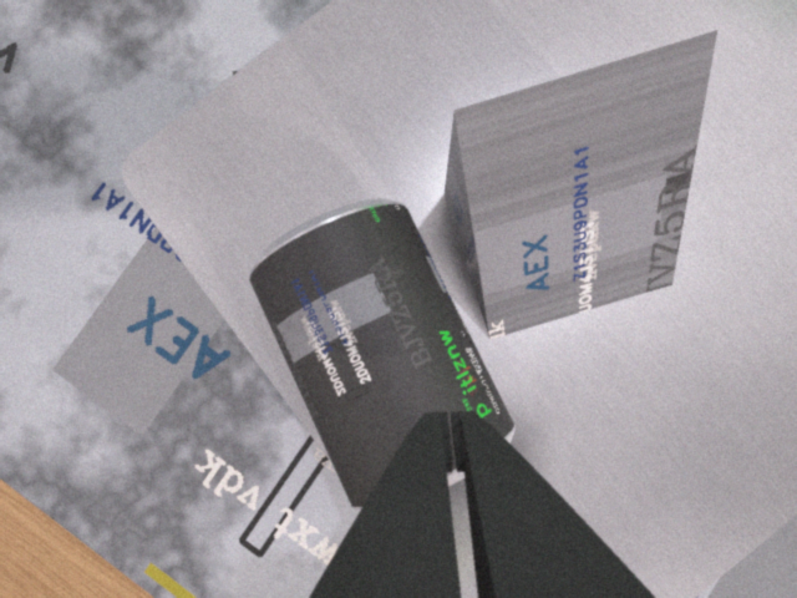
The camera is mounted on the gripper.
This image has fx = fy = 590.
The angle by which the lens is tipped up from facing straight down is 7°.
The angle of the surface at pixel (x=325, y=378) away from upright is 56°.
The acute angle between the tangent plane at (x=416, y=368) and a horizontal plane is 19°.
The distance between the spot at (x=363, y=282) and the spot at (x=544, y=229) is 81 mm.
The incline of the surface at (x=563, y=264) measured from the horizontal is 52°.
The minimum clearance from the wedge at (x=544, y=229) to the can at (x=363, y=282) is 15 mm.
